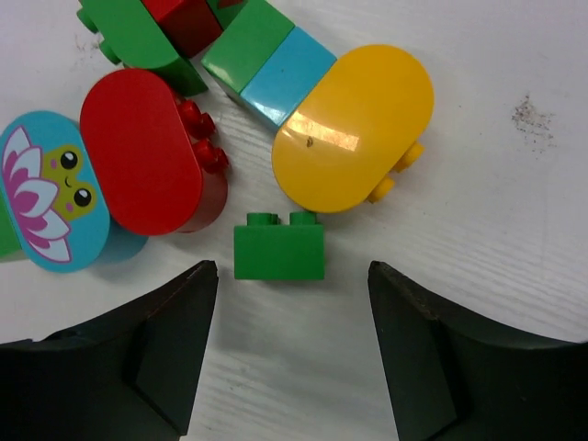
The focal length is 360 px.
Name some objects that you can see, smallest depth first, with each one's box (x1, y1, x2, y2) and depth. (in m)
yellow toy block: [272, 45, 434, 213], 0.121 m
blue toy block: [241, 27, 336, 131], 0.124 m
green toy block: [234, 212, 325, 280], 0.125 m
green toy block: [202, 0, 295, 98], 0.125 m
red toy block: [80, 69, 229, 235], 0.128 m
green toy block: [77, 0, 208, 96], 0.131 m
blue toy block: [0, 111, 147, 273], 0.133 m
red toy block: [142, 0, 222, 58], 0.142 m

